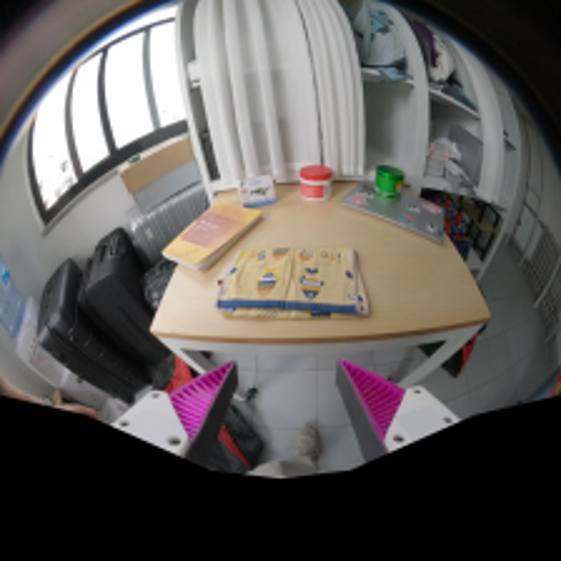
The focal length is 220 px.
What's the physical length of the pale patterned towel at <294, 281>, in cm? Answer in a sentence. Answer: In real life, the pale patterned towel at <294, 281> is about 27.6 cm long.
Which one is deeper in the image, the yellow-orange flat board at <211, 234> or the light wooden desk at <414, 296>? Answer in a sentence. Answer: Of the light wooden desk at <414, 296> and the yellow-orange flat board at <211, 234>, the one farther from the camera is the yellow-orange flat board.
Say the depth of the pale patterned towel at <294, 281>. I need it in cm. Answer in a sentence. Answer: From the lens, the pale patterned towel at <294, 281> is about 40.8 cm away.
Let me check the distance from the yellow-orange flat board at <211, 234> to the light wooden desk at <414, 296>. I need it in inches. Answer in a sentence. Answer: The distance separating the yellow-orange flat board at <211, 234> and the light wooden desk at <414, 296> is roughly 18.8 in.
